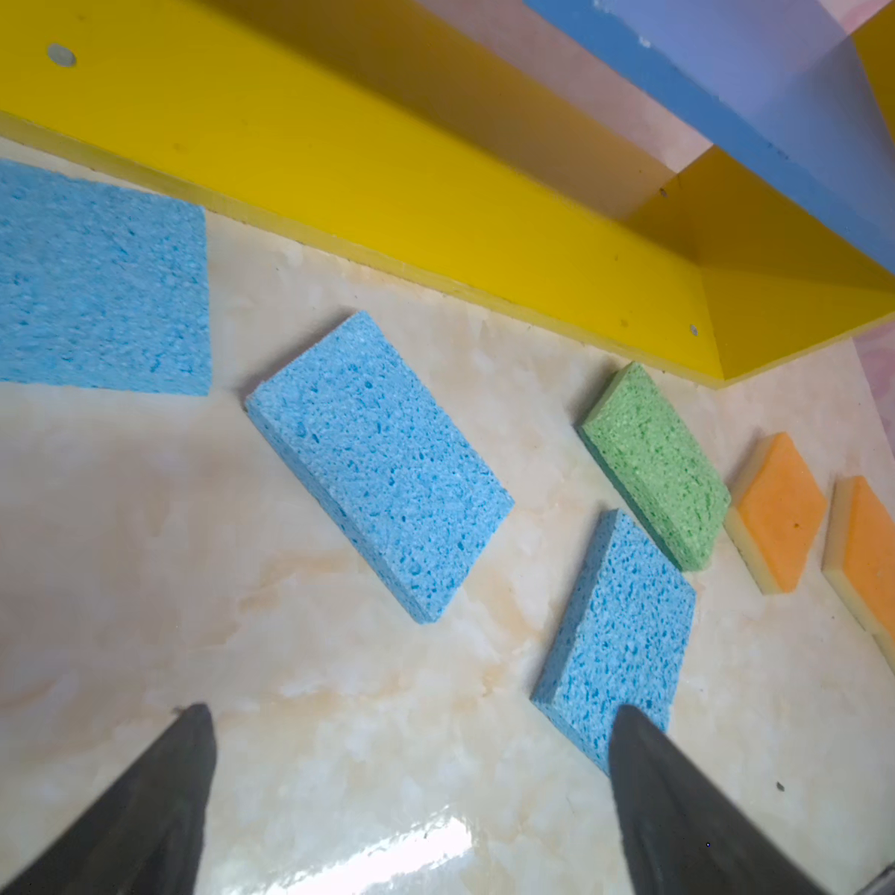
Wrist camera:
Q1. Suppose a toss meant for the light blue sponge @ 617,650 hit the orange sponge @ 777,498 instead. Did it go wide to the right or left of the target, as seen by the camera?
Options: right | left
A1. right

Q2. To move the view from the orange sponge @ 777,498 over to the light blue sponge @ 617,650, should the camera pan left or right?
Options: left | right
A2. left

